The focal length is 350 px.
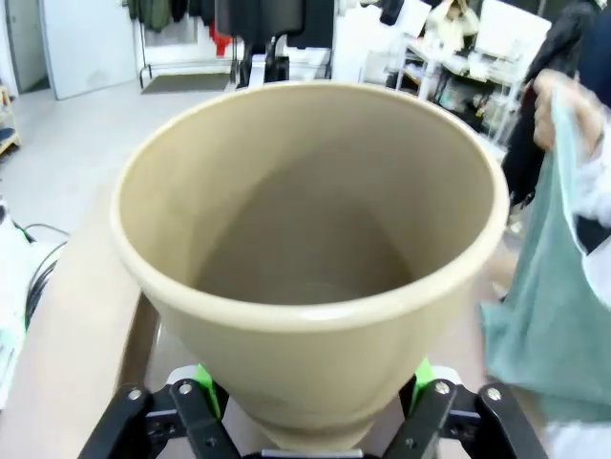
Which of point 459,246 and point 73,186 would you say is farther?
point 73,186

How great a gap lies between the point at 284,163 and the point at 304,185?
0.44 inches

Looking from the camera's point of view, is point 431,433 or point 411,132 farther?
point 411,132

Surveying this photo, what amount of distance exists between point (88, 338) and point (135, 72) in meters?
3.920

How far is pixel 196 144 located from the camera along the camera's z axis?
97 mm

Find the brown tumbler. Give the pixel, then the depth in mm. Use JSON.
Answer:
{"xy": [306, 239], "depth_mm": 137}

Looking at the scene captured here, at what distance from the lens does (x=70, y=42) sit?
2.688 m

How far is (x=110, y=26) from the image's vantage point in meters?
2.757

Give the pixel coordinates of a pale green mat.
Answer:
[548,287]

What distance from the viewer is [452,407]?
8.6cm

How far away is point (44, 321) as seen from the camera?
12.36 inches

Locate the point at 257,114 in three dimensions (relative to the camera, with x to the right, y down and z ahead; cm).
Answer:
(-1.7, -3.9, 10.6)

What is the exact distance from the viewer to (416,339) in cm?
6.1

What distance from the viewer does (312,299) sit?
148 mm

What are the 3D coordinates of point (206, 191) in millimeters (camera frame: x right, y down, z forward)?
(-33, -15, 107)

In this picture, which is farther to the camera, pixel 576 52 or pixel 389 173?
pixel 576 52

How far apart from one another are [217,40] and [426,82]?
214.2cm

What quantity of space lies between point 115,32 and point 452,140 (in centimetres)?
409.1

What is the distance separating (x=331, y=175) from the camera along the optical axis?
0.397ft
